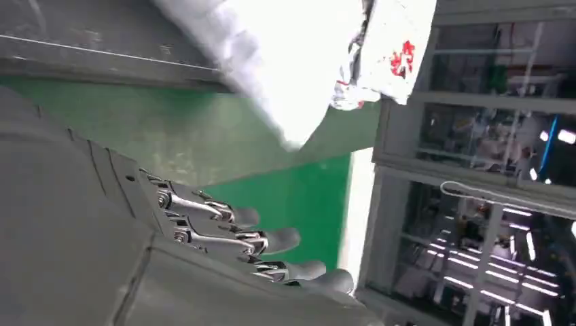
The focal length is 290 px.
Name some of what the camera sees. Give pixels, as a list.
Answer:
- parcel (285, 61)

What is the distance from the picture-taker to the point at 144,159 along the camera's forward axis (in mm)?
234
